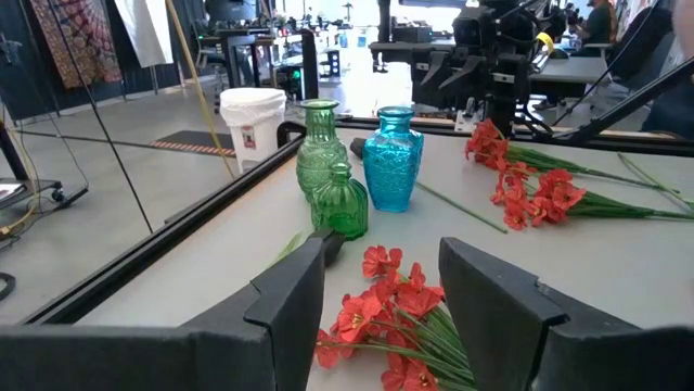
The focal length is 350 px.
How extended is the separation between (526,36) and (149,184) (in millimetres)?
2746

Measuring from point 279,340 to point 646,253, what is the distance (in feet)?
1.502

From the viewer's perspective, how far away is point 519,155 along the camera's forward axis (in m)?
0.596

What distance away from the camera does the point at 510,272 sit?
79 millimetres

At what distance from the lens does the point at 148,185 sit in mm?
2637

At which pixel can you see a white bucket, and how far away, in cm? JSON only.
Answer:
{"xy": [252, 123], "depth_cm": 209.1}

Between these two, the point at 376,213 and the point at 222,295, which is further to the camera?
the point at 376,213

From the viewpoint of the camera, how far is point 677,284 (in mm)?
333

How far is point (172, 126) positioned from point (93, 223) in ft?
6.206

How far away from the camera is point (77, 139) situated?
361.6cm

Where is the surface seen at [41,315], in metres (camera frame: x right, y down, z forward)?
(-0.260, 0.098, 0.293)

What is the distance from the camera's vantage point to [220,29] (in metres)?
3.347

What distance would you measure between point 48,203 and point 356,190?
9.506 feet

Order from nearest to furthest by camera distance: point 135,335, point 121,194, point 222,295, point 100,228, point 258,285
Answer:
point 135,335 < point 258,285 < point 222,295 < point 100,228 < point 121,194

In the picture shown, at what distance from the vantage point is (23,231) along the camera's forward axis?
2.114m

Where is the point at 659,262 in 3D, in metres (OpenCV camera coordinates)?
(0.323, 0.066, 0.361)

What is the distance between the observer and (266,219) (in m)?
0.448

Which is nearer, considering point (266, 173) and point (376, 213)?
point (376, 213)
